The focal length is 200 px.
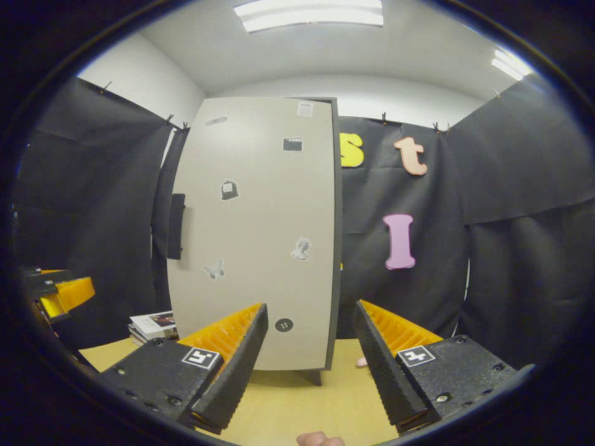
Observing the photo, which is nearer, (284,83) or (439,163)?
(439,163)

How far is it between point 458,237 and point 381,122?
3.087 feet

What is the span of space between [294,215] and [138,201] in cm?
104.5

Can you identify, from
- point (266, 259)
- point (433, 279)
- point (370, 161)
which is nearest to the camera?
point (266, 259)

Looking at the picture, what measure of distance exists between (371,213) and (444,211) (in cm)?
44.0

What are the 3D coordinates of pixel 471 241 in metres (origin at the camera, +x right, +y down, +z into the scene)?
(0.955, 0.107, 0.774)

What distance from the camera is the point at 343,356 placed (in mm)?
664

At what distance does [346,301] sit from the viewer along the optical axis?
3.044ft

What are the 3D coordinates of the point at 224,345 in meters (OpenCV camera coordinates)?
(-0.041, 0.075, 0.083)

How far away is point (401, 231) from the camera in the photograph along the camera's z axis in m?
0.921

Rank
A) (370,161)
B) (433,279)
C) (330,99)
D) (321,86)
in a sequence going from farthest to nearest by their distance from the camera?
(321,86) > (370,161) > (433,279) > (330,99)

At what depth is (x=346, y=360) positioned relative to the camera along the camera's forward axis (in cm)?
62.1

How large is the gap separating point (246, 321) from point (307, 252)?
0.310 metres

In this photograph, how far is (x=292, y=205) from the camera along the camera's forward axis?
43.3cm

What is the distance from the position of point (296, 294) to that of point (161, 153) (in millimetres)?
1313

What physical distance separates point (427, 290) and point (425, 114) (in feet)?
4.458

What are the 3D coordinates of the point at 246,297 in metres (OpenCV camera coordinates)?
(-0.115, 0.185, 0.401)

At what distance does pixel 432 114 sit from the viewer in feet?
3.308

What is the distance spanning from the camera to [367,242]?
959 millimetres

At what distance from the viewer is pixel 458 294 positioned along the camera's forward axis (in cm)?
79.3

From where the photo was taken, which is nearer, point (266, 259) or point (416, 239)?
point (266, 259)

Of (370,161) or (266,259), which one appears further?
(370,161)

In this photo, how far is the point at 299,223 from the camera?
1.407 ft
